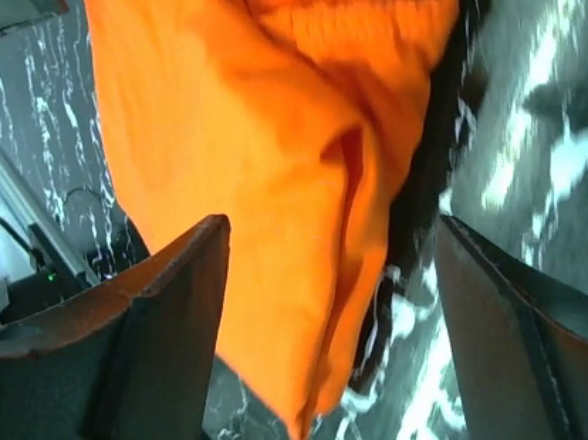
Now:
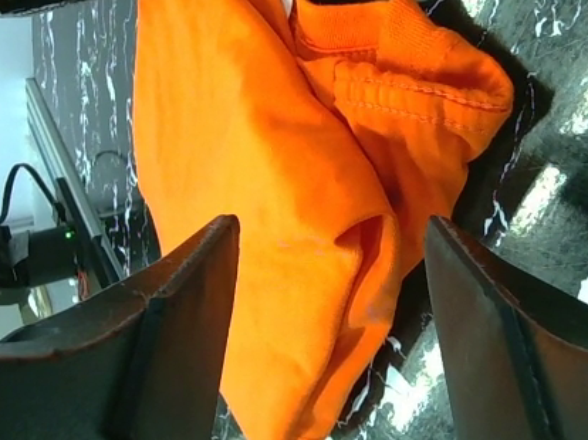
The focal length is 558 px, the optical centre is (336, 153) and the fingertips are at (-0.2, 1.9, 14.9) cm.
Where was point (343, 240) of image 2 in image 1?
[327, 156]
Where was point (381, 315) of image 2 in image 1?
[376, 237]
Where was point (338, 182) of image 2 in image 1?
[313, 106]
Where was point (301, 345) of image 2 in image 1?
[306, 285]
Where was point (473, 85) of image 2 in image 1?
out of view
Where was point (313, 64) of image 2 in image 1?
[269, 15]
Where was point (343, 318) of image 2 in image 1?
[341, 247]
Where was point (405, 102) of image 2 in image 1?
[362, 23]
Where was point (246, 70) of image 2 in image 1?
[207, 37]
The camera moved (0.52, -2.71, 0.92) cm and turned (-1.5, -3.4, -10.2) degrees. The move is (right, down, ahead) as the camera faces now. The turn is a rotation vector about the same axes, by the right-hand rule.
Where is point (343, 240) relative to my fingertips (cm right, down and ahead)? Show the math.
Match in image 1: (327, 156)
Lens distortion: small
Corrected for the turn = (327, 156) rotated by (1.5, 3.4, 10.2) degrees = (361, 143)
Shift in y = 143 − 240 = -97 px
Pixels from centre = 143 − 153 = -10 px
Depth = (focal length × move down − pixels from centre × move ahead) ÷ shift = (558 × (-2.71) − (-10) × 0.92) ÷ (-97) = (-1512.18 − (-9.2)) ÷ (-97) = -1502.98 ÷ (-97) = 15.5 cm
Right of the camera = (x − centre x) × depth ÷ focal length = (343 − 336) × 15.5 ÷ 558 = 0.2 cm
Down from the camera = (y − centre y) × depth ÷ focal length = (240 − 153) × 15.5 ÷ 558 = 2.4 cm
Offset = (right, down, depth) − fingertips = (0.2, 2.4, 15.5) − (-0.2, 1.9, 14.9) = (0.4, 0.5, 0.6) cm
If I closed now, would that point be between the fingertips? yes
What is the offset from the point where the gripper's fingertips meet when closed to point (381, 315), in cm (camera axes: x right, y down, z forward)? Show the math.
Match in image 1: (376, 237)
Lens distortion: small
Corrected for the turn = (376, 237) rotated by (1.5, 3.4, 10.2) degrees = (395, 231)
Shift in y = 231 − 315 = -84 px
Pixels from centre = 231 − 153 = 78 px
Depth = (focal length × move down − pixels from centre × move ahead) ÷ shift = (558 × (-2.71) − 78 × 0.92) ÷ (-84) = (-1512.18 − 71.76) ÷ (-84) = -1583.94 ÷ (-84) = 18.9 cm
Right of the camera = (x − centre x) × depth ÷ focal length = (381 − 336) × 18.9 ÷ 558 = 1.5 cm
Down from the camera = (y − centre y) × depth ÷ focal length = (315 − 153) × 18.9 ÷ 558 = 5.5 cm
Offset = (right, down, depth) − fingertips = (1.5, 5.5, 18.9) − (-0.2, 1.9, 14.9) = (1.7, 3.6, 4.0) cm
If I closed now, would that point be between the fingertips? no
